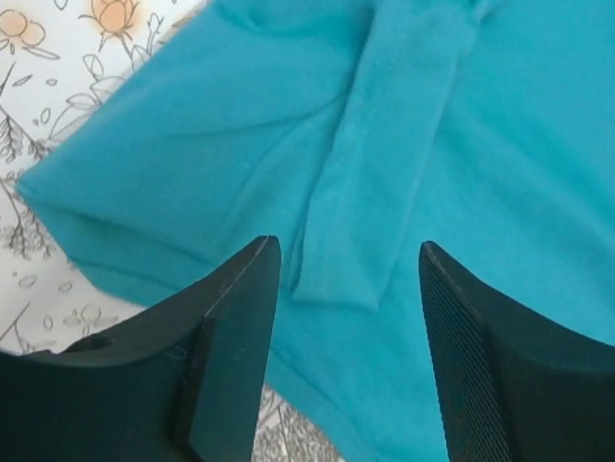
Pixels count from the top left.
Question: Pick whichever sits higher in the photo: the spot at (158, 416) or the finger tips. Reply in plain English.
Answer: The finger tips are higher in the photo.

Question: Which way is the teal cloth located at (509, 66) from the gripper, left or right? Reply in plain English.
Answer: Aligning the TCP with the teal cloth requires a shift to the right.

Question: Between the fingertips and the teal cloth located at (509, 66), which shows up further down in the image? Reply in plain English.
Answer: In the image, the fingertips appear further down.

